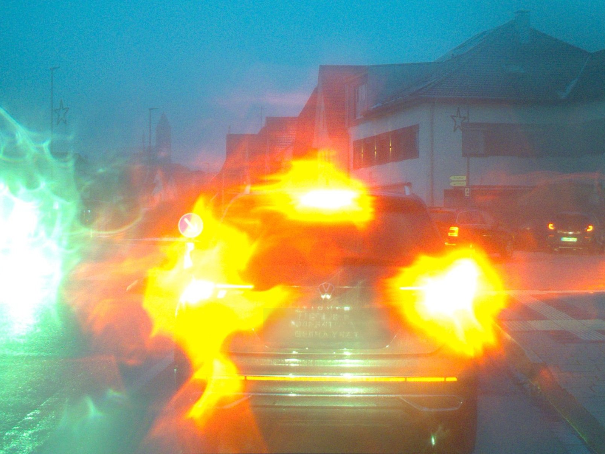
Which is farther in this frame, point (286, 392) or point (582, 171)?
point (582, 171)

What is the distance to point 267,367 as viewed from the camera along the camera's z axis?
702 cm

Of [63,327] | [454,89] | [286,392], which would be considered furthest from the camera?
[454,89]

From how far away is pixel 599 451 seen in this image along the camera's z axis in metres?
8.30

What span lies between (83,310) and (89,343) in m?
4.18

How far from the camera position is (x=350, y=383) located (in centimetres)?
699

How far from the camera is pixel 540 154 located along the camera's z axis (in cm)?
6688

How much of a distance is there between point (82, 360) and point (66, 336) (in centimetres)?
211

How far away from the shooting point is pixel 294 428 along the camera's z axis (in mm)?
7007

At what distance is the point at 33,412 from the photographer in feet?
31.4

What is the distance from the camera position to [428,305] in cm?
715

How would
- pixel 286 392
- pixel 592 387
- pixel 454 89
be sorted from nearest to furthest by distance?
pixel 286 392, pixel 592 387, pixel 454 89

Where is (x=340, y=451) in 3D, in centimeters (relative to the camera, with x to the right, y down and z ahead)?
(21, 121, 704)

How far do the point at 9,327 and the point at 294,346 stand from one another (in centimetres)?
932

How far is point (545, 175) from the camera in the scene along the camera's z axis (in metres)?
66.9

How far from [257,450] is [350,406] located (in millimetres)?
554

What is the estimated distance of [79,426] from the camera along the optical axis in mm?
8885

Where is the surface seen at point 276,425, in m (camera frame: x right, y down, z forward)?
(-0.14, 1.07, 7.01)

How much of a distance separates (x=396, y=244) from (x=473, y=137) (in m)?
59.8

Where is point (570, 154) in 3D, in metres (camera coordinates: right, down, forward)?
(13.89, -3.73, 67.20)

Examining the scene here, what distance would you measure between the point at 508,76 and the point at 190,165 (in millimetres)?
48171

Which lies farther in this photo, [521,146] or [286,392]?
[521,146]

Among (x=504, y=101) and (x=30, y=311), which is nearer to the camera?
(x=30, y=311)
